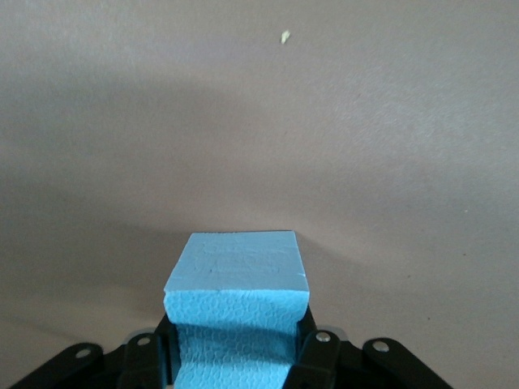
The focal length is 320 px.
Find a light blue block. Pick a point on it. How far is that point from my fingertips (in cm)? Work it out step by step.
Where the fingertips would meet: at (240, 309), depth ≈ 16.4 cm
Light blue block: at (237, 297), depth ≈ 12.5 cm
Ahead = object depth - fingertip depth = 12.5 - 16.4 = -3.9 cm
Right of the fingertips ≈ 0.1 cm
Down from the fingertips ≈ -1.9 cm
Total distance = √(ahead² + right² + down²) = √((-3.9)² + 0.1² + (-1.9)²) = 4.3 cm
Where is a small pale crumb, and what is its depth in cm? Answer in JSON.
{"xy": [285, 36], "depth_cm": 14.8}
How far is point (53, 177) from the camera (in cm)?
16.4
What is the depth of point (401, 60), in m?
0.152
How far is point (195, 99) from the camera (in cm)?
15.5
